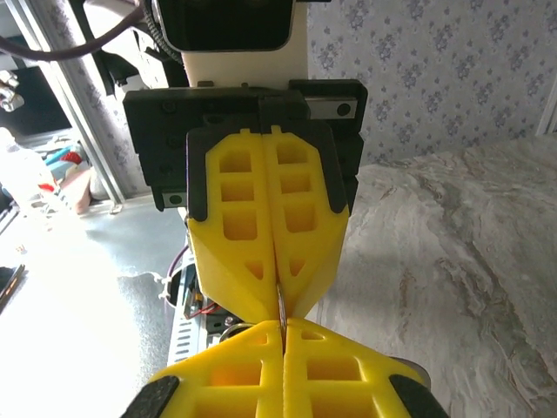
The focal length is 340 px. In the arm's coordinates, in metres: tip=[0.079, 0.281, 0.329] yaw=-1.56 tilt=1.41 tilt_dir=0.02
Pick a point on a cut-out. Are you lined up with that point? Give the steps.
Cut-out: pixel (238, 222)
Where the gripper would land, going straight down: (283, 338)
Offset right in the picture ≈ -0.012 m
Offset up in the picture ≈ 0.029 m
Picture right, in the arm's axes = (cos(yaw), sin(yaw)) = (cos(-1.56), sin(-1.56)) = (0.011, -1.000)
Picture up, in the arm's axes = (-sin(yaw), cos(yaw)) = (1.000, 0.011)
Move = offset right × picture right + offset up × picture up = -0.012 × (0.011, -1.000) + 0.029 × (1.000, 0.011) = (0.029, 0.012) m
Target = tip + move = (0.079, 0.281) + (0.029, 0.012) = (0.108, 0.293) m
Distance to move = √(0.029² + 0.012²) = 0.031 m
Lined up (within 0.02 m)? 0.031 ≥ 0.02, so no
